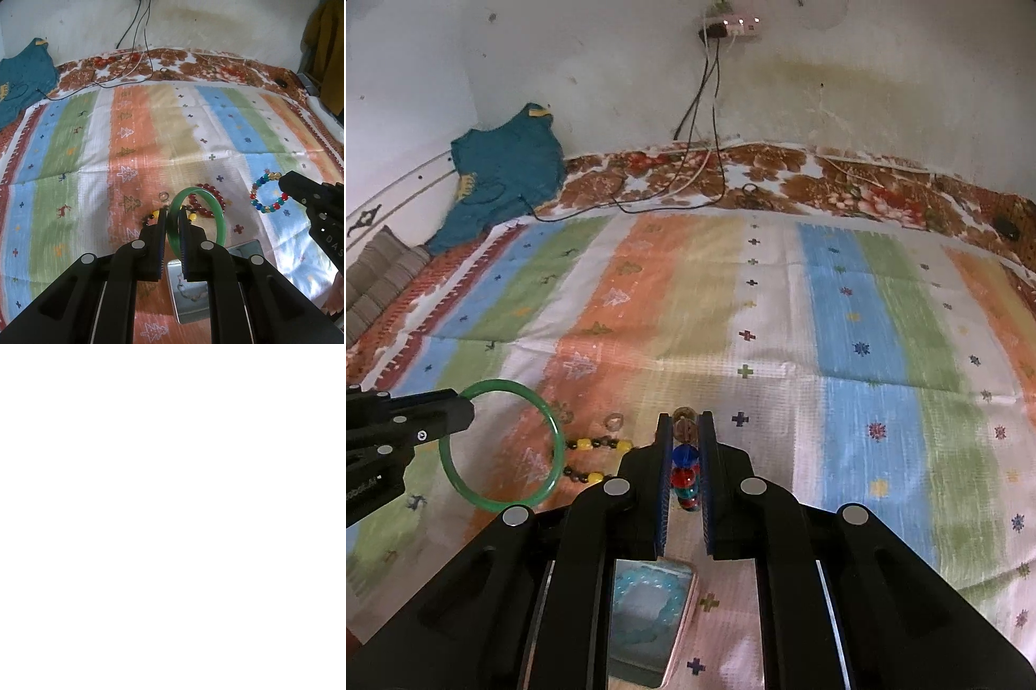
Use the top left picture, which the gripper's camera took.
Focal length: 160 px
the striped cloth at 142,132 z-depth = 405 mm
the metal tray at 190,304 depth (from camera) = 191 mm
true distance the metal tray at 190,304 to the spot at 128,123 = 435 mm
